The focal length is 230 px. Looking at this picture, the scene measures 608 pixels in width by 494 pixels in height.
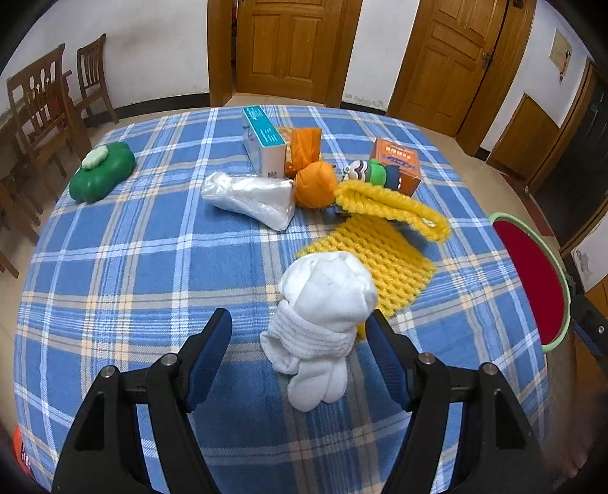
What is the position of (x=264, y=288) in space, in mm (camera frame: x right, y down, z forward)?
(-24, 25, 154)

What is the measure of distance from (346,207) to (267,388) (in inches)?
4.76

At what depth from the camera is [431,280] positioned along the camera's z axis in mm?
169

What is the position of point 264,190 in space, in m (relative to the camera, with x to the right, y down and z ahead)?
(-0.026, -0.044, 0.164)

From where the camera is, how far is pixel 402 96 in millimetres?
1345

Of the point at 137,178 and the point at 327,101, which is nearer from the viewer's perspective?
the point at 137,178

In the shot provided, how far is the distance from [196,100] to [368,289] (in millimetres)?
1982

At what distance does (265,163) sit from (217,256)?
8.2cm

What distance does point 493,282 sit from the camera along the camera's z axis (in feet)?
0.572

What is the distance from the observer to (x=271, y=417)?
0.358ft

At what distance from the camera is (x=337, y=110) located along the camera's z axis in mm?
331

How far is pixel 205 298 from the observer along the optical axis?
0.145m

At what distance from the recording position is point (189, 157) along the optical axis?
226 millimetres

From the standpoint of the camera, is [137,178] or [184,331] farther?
[137,178]

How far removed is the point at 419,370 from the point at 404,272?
0.097 metres

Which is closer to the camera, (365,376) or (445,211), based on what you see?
(365,376)

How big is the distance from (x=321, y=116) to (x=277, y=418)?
363 mm

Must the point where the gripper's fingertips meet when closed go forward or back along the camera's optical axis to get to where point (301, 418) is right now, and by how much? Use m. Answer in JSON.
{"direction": "back", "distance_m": 0.020}

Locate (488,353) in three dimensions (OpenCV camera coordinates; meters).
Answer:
(0.157, 0.085, 0.135)

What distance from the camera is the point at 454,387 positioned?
2.37 inches

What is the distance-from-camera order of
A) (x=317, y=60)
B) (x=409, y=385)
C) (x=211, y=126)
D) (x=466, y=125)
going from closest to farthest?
1. (x=409, y=385)
2. (x=211, y=126)
3. (x=317, y=60)
4. (x=466, y=125)

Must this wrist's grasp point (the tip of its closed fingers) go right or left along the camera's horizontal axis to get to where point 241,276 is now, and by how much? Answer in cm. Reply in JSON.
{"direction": "left", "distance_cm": 4.1}

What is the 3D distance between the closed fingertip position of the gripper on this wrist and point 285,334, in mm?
24

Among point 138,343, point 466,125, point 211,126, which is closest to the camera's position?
point 138,343

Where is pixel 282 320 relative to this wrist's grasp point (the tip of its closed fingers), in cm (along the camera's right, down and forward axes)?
(-0.9, -0.2, -2.1)

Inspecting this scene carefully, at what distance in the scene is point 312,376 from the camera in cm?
11.0

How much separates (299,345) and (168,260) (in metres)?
0.118
